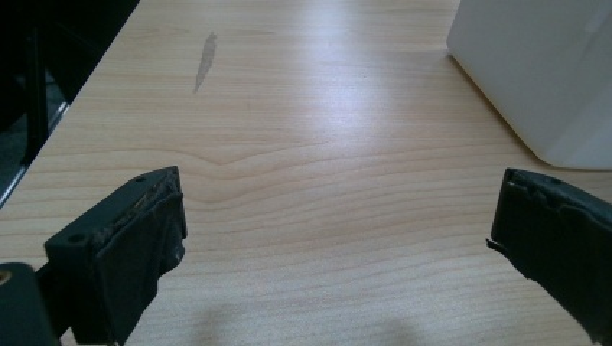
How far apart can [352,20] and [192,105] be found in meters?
0.201

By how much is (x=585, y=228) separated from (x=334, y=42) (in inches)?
9.70

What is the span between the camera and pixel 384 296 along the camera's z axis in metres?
0.121

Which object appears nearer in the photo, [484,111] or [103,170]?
[103,170]

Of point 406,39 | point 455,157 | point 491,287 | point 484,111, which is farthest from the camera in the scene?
point 406,39

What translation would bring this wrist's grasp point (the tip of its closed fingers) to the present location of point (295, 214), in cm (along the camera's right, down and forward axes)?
(-1.5, 1.2, 3.1)

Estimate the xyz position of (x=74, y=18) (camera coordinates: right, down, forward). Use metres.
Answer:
(-0.771, -0.518, 1.038)

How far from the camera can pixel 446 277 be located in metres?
0.128

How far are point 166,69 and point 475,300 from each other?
227 mm

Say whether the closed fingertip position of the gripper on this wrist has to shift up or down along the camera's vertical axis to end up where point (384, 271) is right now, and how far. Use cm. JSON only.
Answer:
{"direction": "down", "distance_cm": 3.4}

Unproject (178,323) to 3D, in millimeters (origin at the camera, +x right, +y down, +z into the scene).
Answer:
(-44, 52, 107)

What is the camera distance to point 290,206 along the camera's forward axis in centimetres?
14.6

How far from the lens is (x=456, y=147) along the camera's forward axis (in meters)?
0.187

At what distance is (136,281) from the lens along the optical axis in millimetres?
66

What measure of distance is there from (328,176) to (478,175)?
0.278ft

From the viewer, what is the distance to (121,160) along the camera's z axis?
15.6 cm

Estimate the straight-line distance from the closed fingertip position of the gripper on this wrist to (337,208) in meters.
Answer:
0.037

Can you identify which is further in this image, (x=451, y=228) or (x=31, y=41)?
(x=31, y=41)

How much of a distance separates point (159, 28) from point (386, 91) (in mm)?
197

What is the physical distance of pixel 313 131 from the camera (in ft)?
0.608

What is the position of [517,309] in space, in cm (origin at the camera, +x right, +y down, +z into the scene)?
(8.3, 5.4, 12.1)

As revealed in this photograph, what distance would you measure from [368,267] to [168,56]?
8.13 inches

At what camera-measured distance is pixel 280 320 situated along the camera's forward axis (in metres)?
0.111

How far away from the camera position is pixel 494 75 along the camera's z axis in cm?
21.6

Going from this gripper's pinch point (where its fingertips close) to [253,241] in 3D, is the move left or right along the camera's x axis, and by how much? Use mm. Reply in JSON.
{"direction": "left", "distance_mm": 32}

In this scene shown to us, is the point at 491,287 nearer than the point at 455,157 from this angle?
Yes

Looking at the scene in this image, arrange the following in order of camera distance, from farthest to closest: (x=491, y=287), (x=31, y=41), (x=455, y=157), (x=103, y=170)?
(x=31, y=41)
(x=455, y=157)
(x=103, y=170)
(x=491, y=287)
